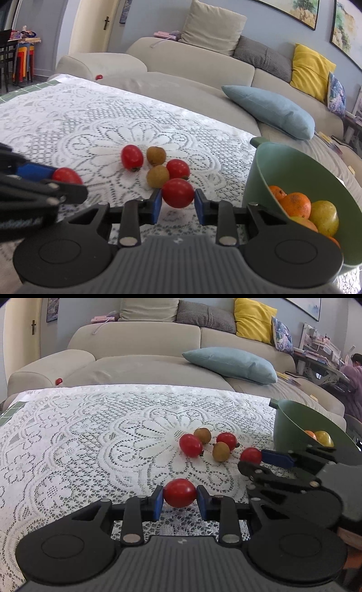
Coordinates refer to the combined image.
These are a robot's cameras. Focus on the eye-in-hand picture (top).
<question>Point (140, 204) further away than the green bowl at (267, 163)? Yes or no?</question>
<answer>No.</answer>
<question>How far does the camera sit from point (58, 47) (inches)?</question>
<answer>That's 57.1 in.</answer>
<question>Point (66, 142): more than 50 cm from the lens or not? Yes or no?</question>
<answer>No.</answer>
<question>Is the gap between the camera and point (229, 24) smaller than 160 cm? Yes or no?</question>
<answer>Yes.</answer>
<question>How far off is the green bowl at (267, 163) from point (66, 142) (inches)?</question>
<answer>Roughly 11.5 in in a straight line.</answer>
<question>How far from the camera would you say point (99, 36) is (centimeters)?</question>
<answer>The depth is 208.4 cm.</answer>
